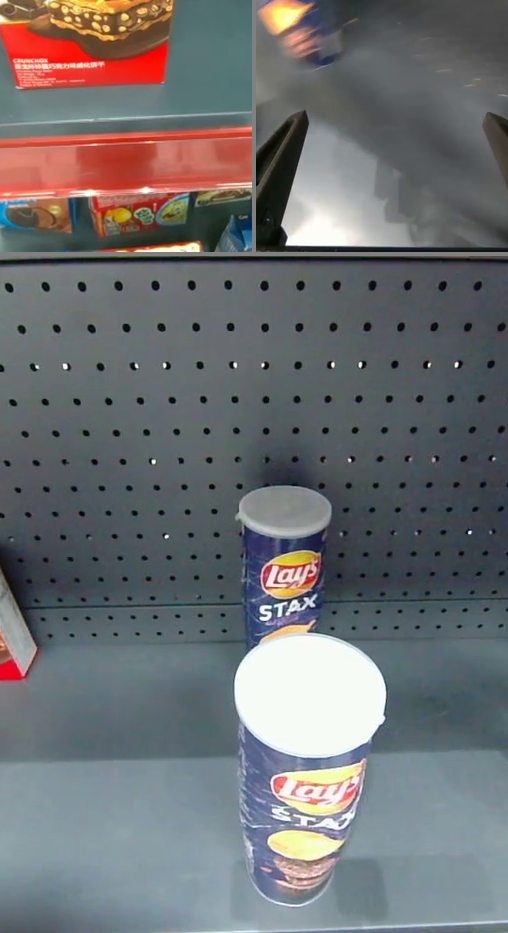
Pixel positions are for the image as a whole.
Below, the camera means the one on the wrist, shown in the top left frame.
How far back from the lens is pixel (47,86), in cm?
The depth is 23.0 cm.

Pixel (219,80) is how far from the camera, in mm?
Around 235 mm.

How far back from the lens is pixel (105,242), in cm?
Looks like 54.7 cm.

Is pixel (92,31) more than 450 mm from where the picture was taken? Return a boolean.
false

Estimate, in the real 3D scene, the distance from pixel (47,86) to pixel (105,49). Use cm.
approx 4.6 cm

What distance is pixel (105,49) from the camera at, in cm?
The camera is 21.4 cm from pixel (105,49).

